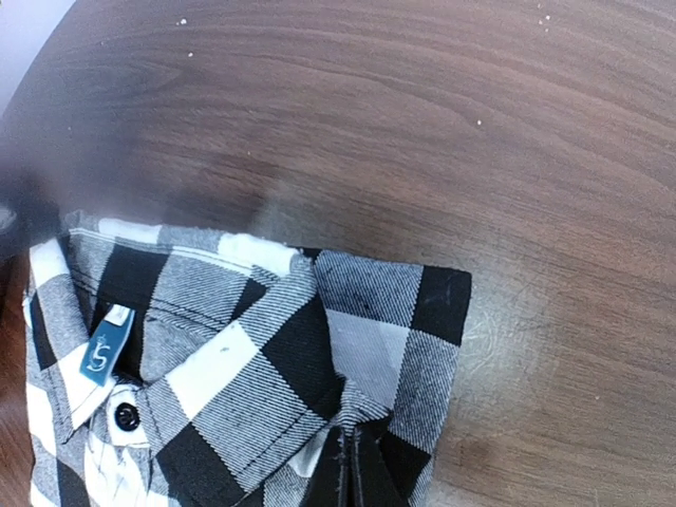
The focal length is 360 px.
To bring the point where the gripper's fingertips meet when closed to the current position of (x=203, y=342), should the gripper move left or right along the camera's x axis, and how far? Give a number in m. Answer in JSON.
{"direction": "left", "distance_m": 0.050}

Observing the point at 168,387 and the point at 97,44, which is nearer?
the point at 168,387

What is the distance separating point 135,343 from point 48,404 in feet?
0.242

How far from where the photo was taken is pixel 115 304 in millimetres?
130

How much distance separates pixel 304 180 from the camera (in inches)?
6.87

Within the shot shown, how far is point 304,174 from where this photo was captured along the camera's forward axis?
175 mm

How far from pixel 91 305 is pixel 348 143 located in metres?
0.146

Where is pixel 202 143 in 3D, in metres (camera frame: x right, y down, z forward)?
(-0.085, -0.065, 0.198)

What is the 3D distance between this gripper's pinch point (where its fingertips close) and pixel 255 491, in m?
0.039

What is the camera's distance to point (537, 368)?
130 millimetres

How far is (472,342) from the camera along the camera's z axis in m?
0.139

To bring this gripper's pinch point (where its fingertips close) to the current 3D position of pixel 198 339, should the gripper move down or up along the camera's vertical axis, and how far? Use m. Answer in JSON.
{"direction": "up", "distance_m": 0.024}

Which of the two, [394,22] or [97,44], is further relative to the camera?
[97,44]

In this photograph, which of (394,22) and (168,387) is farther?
(394,22)

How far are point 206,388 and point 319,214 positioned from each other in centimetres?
9.4

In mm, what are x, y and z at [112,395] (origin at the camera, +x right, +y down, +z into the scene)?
(-93, 58, 116)

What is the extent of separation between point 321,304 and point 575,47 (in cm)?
20.3

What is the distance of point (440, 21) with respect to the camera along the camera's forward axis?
0.179m

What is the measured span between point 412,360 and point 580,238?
0.321 feet

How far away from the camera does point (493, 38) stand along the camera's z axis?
0.169 metres

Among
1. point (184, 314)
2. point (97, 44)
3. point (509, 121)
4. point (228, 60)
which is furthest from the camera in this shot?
point (97, 44)

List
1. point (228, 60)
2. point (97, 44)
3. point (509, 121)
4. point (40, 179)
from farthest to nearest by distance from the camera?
point (97, 44) > point (40, 179) > point (228, 60) > point (509, 121)

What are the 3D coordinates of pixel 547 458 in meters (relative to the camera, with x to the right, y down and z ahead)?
(0.088, 0.089, 0.119)

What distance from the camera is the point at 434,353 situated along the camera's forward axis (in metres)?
0.109

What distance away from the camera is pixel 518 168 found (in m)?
0.150

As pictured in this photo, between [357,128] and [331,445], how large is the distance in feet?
0.478

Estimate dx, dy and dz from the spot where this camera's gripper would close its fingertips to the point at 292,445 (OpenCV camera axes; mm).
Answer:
(-17, 5, 6)
